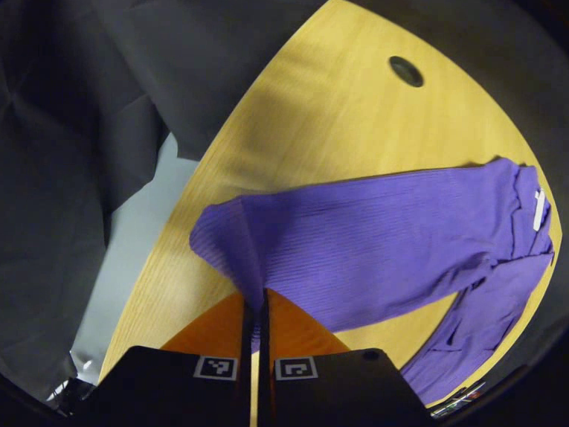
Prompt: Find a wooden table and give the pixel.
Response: x=328, y=119

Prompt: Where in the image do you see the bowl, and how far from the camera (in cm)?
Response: I can't find the bowl in this picture.

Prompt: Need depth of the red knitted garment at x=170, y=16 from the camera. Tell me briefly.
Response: I can't spot any red knitted garment.

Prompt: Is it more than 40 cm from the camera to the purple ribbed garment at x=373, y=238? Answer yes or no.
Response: No.

